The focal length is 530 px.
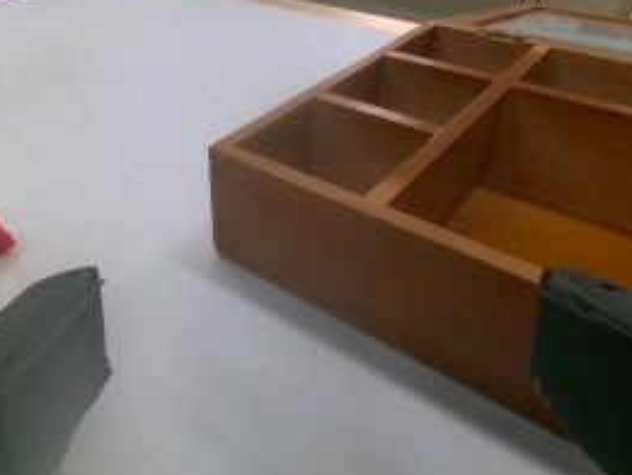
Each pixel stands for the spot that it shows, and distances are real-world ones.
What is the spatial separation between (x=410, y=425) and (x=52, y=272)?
0.15 metres

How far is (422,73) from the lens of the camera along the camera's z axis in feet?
0.86

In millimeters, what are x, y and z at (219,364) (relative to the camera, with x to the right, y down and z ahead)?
(-33, 44, 177)

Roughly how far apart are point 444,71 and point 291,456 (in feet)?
0.62

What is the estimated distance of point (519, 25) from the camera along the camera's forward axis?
381 millimetres

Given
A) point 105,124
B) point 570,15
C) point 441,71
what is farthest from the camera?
point 570,15

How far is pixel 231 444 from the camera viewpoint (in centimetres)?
15.4

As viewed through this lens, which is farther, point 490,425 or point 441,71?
point 441,71

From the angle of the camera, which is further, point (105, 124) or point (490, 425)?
point (105, 124)

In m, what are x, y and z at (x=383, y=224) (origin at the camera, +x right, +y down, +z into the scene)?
(0.020, -0.004, 0.161)

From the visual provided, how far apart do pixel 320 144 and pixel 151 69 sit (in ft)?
0.67

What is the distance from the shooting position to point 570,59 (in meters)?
0.28

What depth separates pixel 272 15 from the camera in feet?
1.57

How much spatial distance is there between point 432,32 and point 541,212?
0.12 metres

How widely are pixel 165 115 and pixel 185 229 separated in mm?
116

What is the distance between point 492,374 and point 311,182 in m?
0.08

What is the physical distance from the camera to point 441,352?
0.17 m

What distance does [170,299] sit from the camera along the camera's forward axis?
199 millimetres

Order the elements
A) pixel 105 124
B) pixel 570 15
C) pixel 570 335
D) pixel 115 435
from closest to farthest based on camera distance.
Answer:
pixel 570 335, pixel 115 435, pixel 105 124, pixel 570 15

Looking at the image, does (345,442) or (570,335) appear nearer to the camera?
(570,335)

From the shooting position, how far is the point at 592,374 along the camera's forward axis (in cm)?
8.3

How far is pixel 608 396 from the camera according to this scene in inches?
3.13

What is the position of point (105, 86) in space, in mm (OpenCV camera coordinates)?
(-144, -103, 351)
